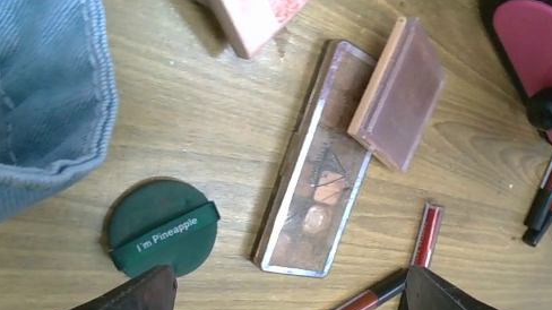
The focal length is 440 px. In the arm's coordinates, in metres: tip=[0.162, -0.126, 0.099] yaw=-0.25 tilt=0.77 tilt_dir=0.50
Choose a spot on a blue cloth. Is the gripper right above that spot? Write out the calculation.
Blue cloth: at (29, 94)
Where the gripper would land: (196, 209)
Error right in the image ≈ -0.061 m
Error up in the image ≈ 0.061 m
Image right, in the arm's axes = (cos(yaw), sin(yaw)) = (cos(-0.25), sin(-0.25)) = (0.969, -0.247)
Image up, in the arm's axes = (-sin(yaw), cos(yaw)) = (0.247, 0.969)
Move = error right × image right + error up × image up = -0.061 × (0.969, -0.247) + 0.061 × (0.247, 0.969) = (-0.044, 0.074) m
New position = tip + move = (0.162, -0.126) + (-0.044, 0.074) = (0.118, -0.052) m
Length of the move = √((-0.044)² + 0.074²) = 0.086 m
Lined up (within 0.02 m)? 0.086 ≥ 0.02, so no
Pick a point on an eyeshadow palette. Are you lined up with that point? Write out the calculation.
Eyeshadow palette: at (324, 165)
Where the gripper would land: (196, 209)
Error right in the image ≈ 0.075 m
Error up in the image ≈ 0.011 m
Image right, in the arm's axes = (cos(yaw), sin(yaw)) = (cos(-0.25), sin(-0.25)) = (0.969, -0.247)
Image up, in the arm's axes = (-sin(yaw), cos(yaw)) = (0.247, 0.969)
Move = error right × image right + error up × image up = 0.075 × (0.969, -0.247) + 0.011 × (0.247, 0.969) = (0.075, -0.008) m
New position = tip + move = (0.162, -0.126) + (0.075, -0.008) = (0.237, -0.134) m
Length of the move = √(0.075² + (-0.008)²) = 0.075 m
Lined up (within 0.02 m)? 0.075 ≥ 0.02, so no
